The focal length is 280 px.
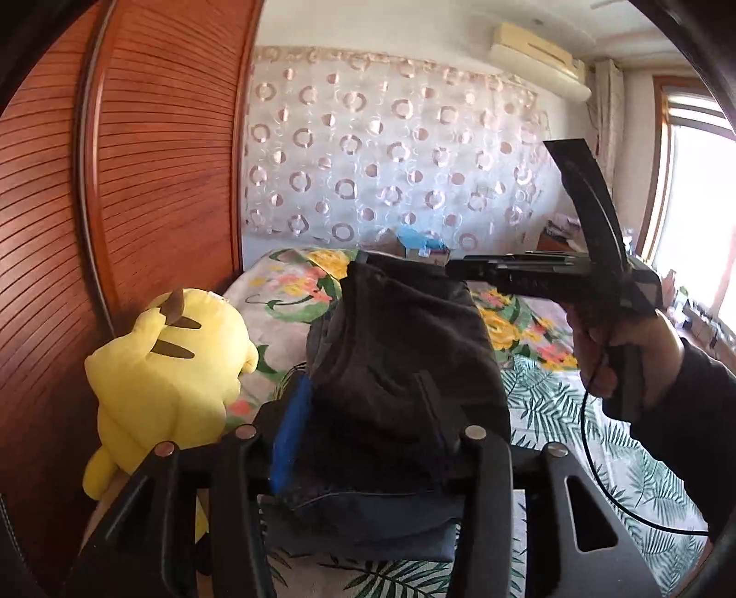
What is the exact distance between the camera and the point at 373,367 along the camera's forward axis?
168 mm

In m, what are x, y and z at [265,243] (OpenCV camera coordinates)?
(-0.697, -0.496, 1.955)

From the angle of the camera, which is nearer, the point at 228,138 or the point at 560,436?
the point at 560,436

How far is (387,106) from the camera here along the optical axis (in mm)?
1506

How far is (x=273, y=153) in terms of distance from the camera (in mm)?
1660

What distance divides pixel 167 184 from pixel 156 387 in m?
0.559

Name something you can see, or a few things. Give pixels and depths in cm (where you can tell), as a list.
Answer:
- bed (543, 400): 32.3 cm
- black cable (588, 454)
- wardrobe (138, 184): 46.1 cm
- yellow plush (170, 368): 35.4 cm
- air conditioner (538, 60)
- window (695, 207)

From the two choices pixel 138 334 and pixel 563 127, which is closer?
pixel 138 334

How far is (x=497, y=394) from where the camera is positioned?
16.7 centimetres

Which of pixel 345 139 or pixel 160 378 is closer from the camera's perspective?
pixel 160 378

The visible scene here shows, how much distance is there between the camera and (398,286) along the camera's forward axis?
0.231 metres

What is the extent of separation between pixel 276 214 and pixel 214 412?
1.735 m

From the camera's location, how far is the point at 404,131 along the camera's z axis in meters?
1.588

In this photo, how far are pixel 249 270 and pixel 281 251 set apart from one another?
9.18 inches

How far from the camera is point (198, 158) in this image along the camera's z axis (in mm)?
675

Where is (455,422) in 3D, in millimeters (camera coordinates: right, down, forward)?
(29, 34, 81)

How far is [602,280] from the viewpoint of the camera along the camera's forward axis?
0.434ft

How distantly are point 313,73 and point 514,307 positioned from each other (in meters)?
1.879
